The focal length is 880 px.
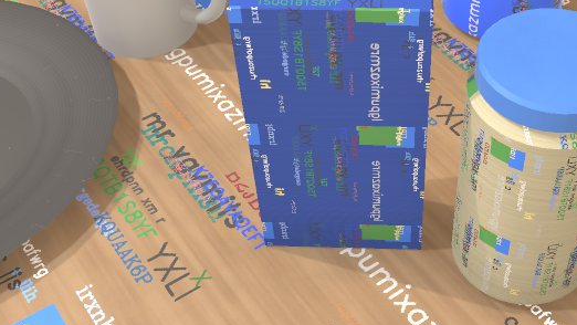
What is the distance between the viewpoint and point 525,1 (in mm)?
573

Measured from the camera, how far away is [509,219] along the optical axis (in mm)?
409

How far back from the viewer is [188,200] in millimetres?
530

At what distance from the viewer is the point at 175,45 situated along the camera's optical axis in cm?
62.5

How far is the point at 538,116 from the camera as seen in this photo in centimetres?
36.0

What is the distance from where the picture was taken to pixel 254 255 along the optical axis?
49.8 cm

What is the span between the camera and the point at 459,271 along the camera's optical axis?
0.479 m

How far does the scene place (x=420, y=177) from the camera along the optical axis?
44.6 centimetres

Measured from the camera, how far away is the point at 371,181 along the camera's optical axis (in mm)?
452

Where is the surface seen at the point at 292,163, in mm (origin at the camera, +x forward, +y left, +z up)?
(447, -2, 0)
